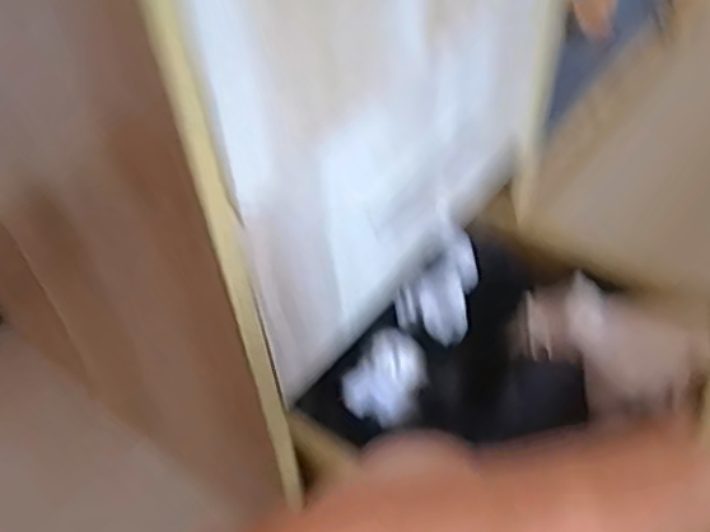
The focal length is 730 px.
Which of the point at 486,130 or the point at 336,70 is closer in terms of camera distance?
the point at 336,70

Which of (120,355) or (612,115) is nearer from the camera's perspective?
(120,355)

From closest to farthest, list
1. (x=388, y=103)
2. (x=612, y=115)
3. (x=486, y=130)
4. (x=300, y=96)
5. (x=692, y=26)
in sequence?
(x=300, y=96)
(x=388, y=103)
(x=486, y=130)
(x=612, y=115)
(x=692, y=26)

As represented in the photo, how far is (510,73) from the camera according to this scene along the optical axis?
61.1cm

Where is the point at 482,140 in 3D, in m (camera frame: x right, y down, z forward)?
(0.109, -0.107, 0.621)

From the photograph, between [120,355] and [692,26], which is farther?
[692,26]

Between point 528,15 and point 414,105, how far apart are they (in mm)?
167

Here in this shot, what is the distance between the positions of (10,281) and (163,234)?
1.067ft

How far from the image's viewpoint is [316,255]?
19.61 inches

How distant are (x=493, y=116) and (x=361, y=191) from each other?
17.5 centimetres

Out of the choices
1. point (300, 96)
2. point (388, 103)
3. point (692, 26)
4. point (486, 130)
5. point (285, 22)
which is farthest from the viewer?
point (692, 26)

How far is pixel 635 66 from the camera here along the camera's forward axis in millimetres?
1112

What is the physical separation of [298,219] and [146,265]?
315 millimetres

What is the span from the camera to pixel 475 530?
26.7 cm

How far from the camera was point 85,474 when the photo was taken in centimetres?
77.9

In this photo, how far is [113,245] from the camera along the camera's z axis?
0.69 meters

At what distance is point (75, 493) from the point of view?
0.78 meters

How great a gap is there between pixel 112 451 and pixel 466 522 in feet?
1.99

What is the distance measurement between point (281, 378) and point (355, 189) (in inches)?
5.80

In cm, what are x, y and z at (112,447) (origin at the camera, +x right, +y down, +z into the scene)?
(-26.1, 19.5, 78.2)

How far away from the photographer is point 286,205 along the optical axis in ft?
1.45

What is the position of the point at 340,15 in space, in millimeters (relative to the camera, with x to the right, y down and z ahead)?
(-8, -132, 383)

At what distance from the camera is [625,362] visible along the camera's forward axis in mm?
645
